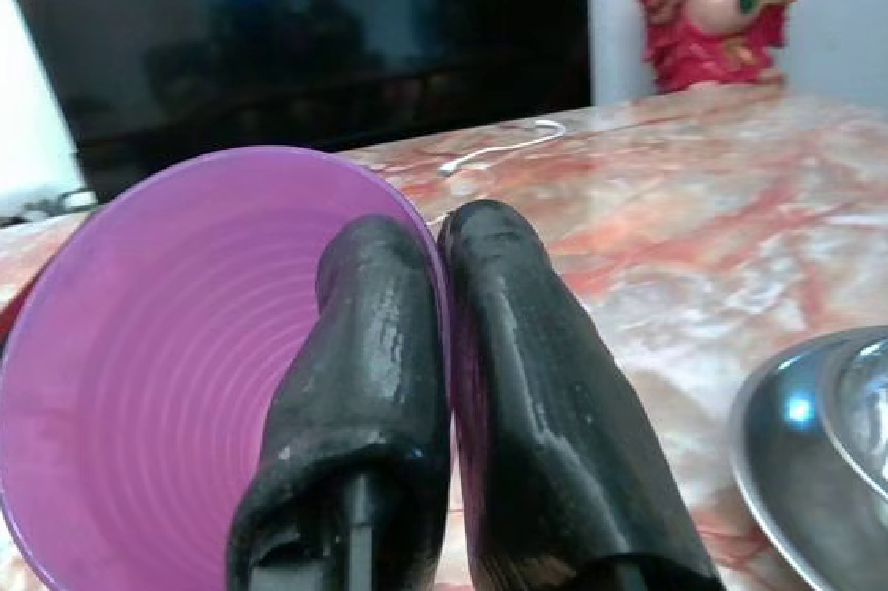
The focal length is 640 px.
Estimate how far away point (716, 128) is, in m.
0.767
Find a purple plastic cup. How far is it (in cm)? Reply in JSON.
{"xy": [161, 330], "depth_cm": 12.0}
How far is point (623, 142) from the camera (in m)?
0.769
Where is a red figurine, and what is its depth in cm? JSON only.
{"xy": [715, 5], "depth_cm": 123.8}
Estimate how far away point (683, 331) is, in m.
0.380
